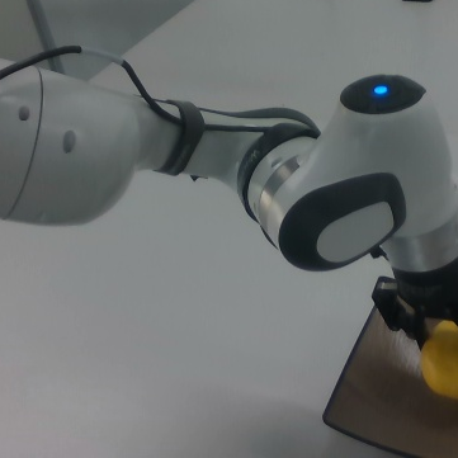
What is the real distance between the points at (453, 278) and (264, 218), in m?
0.20
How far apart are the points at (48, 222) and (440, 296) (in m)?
0.39
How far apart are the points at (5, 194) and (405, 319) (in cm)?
48.4
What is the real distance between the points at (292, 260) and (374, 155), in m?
0.11
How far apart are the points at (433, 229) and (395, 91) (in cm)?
13.2
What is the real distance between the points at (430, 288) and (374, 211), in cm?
14.7
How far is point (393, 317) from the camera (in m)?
0.82
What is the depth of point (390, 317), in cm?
82.2
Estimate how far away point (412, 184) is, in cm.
64.3
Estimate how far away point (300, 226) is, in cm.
61.8
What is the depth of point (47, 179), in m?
0.50
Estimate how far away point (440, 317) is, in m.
0.79
